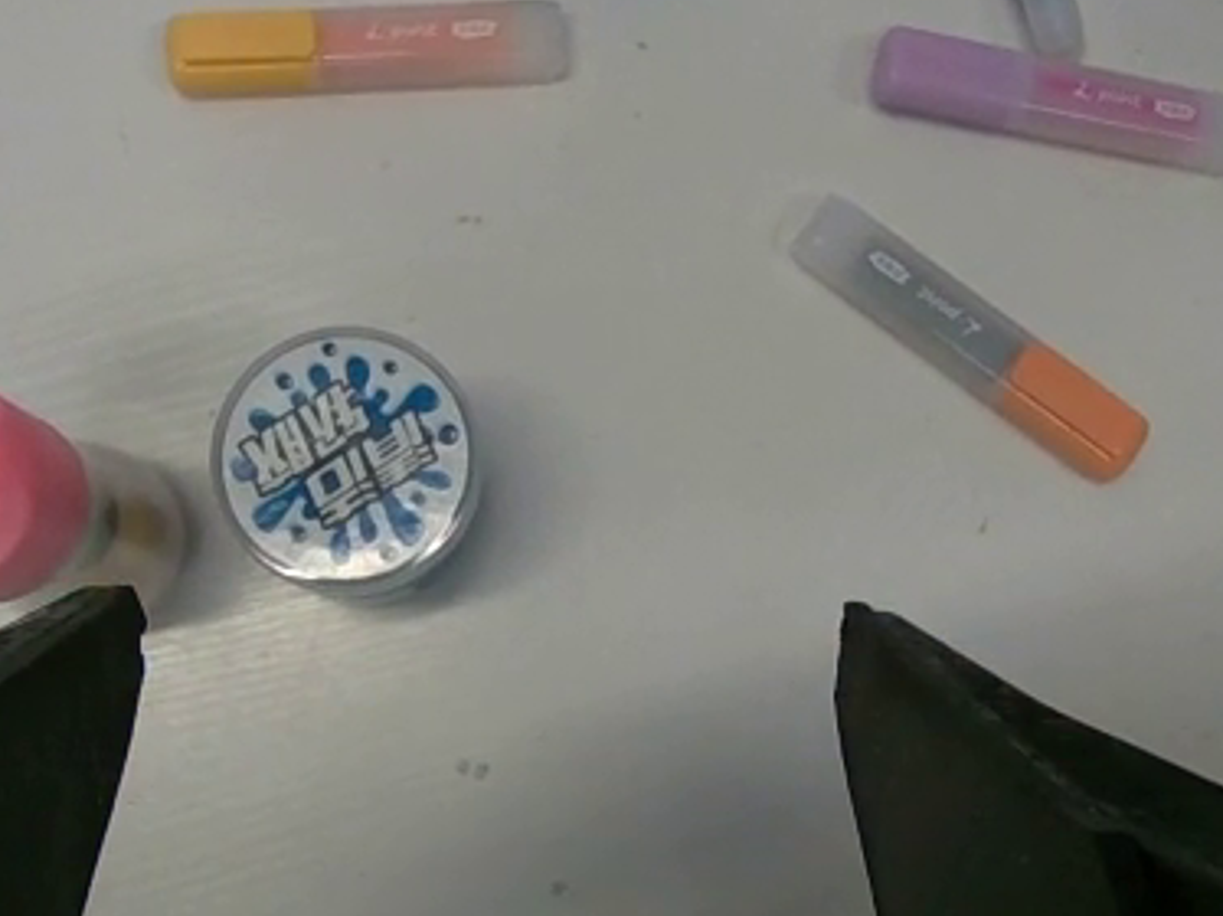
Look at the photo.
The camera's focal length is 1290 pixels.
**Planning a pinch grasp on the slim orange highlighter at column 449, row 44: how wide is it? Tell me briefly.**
I'd put it at 2.3 cm.

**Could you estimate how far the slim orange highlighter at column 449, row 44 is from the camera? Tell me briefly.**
Looks like 37.7 cm.

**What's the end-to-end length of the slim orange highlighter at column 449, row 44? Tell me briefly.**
It comes to about 11.7 cm.

